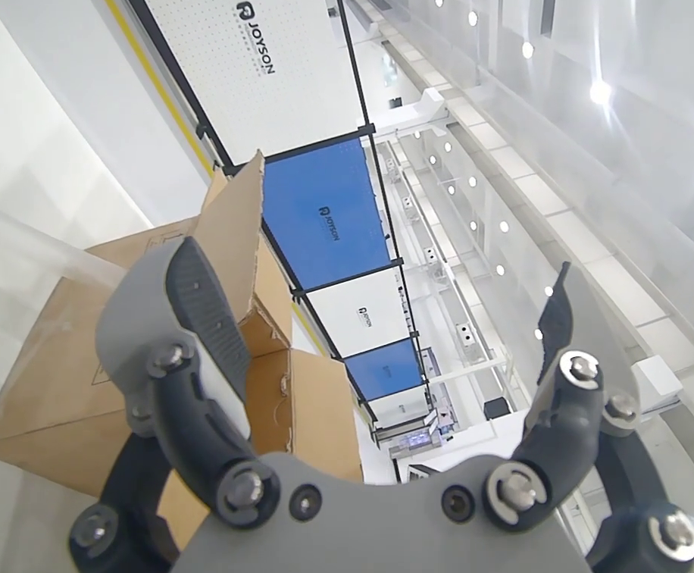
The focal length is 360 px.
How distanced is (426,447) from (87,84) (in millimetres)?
7150

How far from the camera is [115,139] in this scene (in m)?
1.599

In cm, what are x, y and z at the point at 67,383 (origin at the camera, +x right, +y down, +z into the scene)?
(-22.4, 7.7, 31.1)

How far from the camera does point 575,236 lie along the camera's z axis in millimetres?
5535

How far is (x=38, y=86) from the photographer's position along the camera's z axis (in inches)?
17.53

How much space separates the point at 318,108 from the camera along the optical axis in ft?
7.909

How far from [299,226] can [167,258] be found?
3137mm

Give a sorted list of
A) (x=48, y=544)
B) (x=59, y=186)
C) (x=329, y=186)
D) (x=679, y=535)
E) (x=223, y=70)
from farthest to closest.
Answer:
(x=329, y=186)
(x=223, y=70)
(x=59, y=186)
(x=48, y=544)
(x=679, y=535)

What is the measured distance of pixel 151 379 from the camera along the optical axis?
8.3 cm

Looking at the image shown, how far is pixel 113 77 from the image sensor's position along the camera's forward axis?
1662 millimetres

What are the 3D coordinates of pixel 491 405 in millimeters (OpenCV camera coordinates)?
(2802, 2309, 7019)

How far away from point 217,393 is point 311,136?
2.718 meters

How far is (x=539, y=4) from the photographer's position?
457.4 cm

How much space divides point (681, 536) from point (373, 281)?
3.834 m

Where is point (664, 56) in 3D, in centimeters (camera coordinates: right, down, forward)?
(362.5, -261.9, 340.3)

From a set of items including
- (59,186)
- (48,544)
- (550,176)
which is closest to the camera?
(48,544)

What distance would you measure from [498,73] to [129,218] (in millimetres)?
7443

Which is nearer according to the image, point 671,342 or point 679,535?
point 679,535

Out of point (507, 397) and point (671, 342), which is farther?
point (507, 397)

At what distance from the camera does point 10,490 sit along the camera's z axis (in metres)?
0.326

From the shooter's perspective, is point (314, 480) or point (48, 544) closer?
point (314, 480)

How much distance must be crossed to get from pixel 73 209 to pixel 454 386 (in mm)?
7434

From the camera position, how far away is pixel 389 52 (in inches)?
303.19
